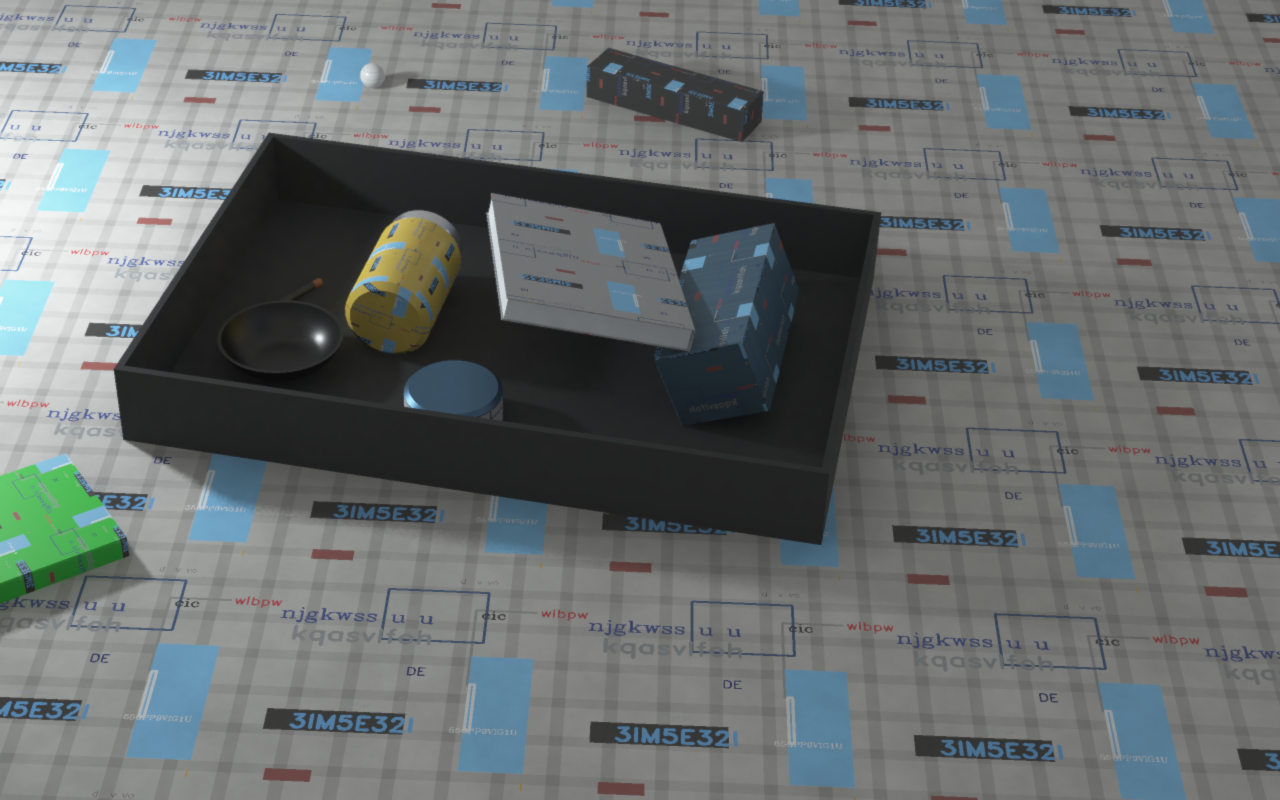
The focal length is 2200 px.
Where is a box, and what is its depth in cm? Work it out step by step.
Position in the image: (675, 94)
Edge pixels: (587, 69), (761, 119)
Apparent span = √((761 − 587)² + (119 − 69)²) = 181 px
Real span ≈ 19.5 cm
Depth = focal length × real span ÷ apparent span = 2200 × 19.5 ÷ 181 = 237.0 cm
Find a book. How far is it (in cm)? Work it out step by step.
Position in the image: (586, 273)
Edge pixels: (493, 256), (680, 287)
Apparent span = √((680 − 493)² + (287 − 256)²) = 190 px
Real span ≈ 16.7 cm
Depth = focal length × real span ÷ apparent span = 2200 × 16.7 ÷ 190 = 193.4 cm
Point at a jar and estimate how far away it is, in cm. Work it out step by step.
Position in the image: (405, 282)
Edge pixels: (367, 262), (443, 300)
Apparent span = √((443 − 367)² + (300 − 262)²) = 85 px
Real span ≈ 7.5 cm
Depth = focal length × real span ÷ apparent span = 2200 × 7.5 ÷ 85 = 194.1 cm
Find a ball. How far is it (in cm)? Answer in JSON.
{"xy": [372, 75], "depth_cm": 235.5}
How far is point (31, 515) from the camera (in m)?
1.76
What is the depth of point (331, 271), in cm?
208.4
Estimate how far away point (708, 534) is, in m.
1.80
